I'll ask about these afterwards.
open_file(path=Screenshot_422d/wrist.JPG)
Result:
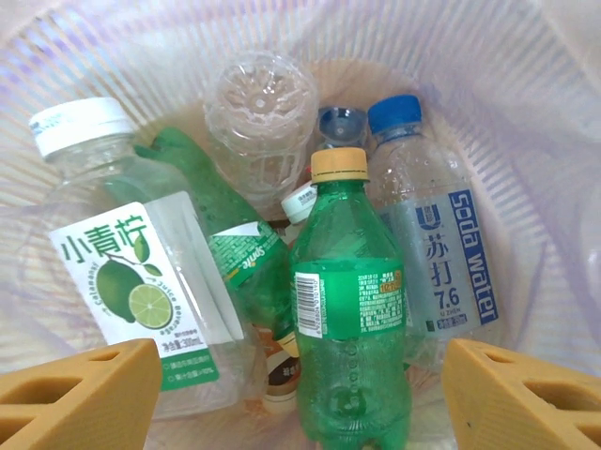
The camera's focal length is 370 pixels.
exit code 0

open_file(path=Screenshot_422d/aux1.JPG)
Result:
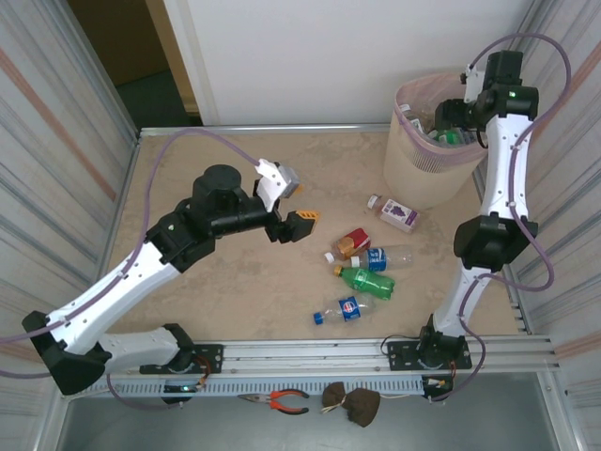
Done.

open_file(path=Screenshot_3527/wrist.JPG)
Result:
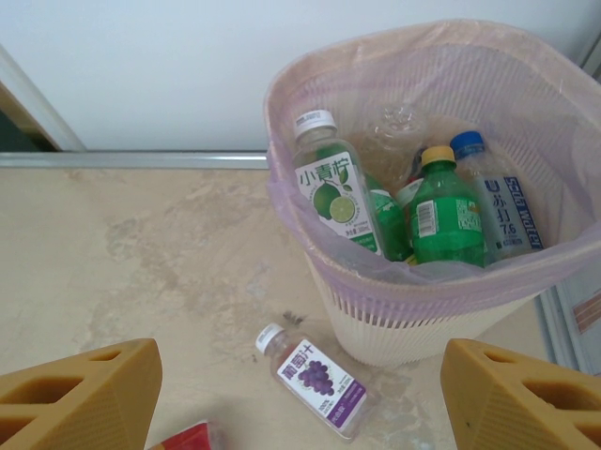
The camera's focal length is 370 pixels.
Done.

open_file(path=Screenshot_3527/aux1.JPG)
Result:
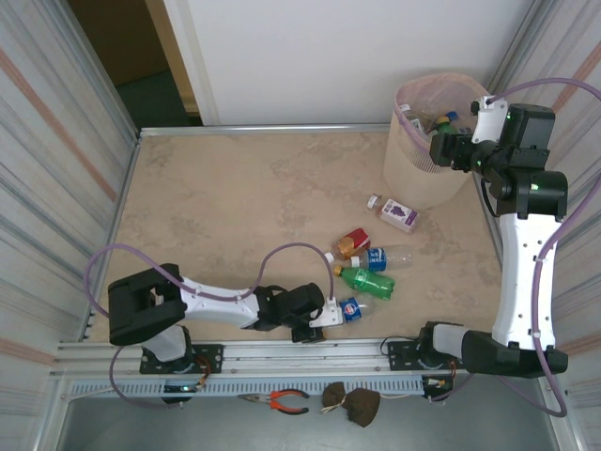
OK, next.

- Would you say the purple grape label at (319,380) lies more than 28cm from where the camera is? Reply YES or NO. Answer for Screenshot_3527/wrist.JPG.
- YES
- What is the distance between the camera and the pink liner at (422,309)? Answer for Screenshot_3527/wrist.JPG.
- 23.9cm
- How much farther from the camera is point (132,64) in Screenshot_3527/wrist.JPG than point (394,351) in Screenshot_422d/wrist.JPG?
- 45.2cm
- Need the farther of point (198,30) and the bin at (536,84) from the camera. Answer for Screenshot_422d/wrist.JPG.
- point (198,30)
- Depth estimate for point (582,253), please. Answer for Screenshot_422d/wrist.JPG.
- 15.2cm
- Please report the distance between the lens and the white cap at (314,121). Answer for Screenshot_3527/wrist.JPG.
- 34.5cm
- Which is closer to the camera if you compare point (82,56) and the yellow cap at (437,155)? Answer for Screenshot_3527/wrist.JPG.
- the yellow cap at (437,155)
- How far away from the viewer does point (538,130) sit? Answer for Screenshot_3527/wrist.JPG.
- 33.2cm
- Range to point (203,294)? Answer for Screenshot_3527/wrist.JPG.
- 54.7cm
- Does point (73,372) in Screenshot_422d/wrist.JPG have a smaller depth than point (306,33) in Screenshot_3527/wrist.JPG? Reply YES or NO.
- YES
